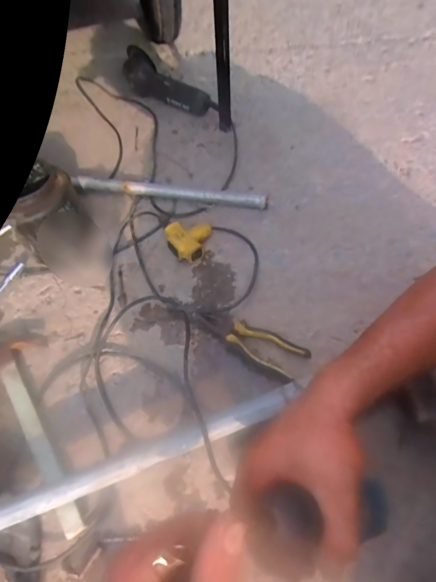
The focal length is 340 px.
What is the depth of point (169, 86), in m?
0.85
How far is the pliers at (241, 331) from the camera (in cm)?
57.7
